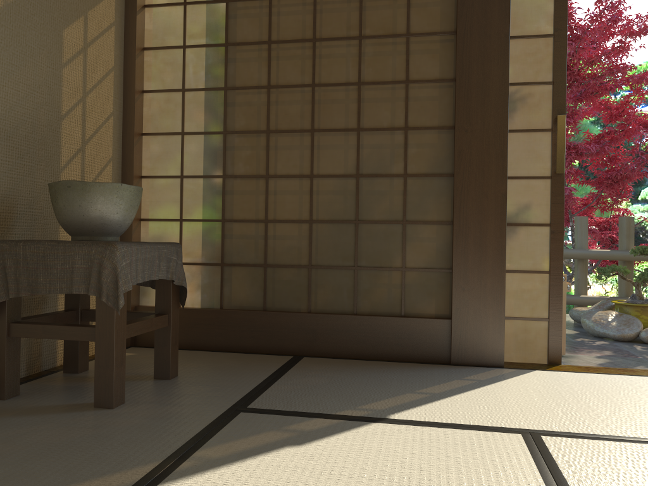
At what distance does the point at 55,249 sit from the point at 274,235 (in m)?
1.31

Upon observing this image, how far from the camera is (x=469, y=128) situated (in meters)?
2.84

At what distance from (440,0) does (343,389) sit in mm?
2064

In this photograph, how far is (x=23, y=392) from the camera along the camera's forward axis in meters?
2.18

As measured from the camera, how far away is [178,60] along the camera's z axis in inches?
128

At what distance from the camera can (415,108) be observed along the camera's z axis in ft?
9.80

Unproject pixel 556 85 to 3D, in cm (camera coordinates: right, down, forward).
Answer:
(122, -83, 295)

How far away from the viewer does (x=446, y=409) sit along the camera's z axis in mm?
2060

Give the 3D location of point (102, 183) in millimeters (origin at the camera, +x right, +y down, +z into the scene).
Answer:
(-838, -227, 2127)

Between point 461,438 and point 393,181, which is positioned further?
point 393,181

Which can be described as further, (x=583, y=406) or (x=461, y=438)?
(x=583, y=406)

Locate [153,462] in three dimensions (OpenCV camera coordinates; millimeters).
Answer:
(-461, 592, 1515)

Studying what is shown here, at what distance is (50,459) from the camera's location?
4.99 feet

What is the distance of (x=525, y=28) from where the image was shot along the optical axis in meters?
2.99

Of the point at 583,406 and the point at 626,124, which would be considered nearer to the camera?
the point at 583,406

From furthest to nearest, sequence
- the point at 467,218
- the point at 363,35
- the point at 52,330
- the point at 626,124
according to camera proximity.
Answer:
the point at 626,124
the point at 363,35
the point at 467,218
the point at 52,330

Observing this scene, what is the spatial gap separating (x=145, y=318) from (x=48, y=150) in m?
0.98

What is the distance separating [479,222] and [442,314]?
52 cm

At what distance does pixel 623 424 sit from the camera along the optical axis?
1913 mm

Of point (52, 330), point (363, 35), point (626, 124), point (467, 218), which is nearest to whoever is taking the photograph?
point (52, 330)

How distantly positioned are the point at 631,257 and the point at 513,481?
4434mm

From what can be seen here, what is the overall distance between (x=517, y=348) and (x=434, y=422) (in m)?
1.27

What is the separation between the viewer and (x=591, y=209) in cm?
645
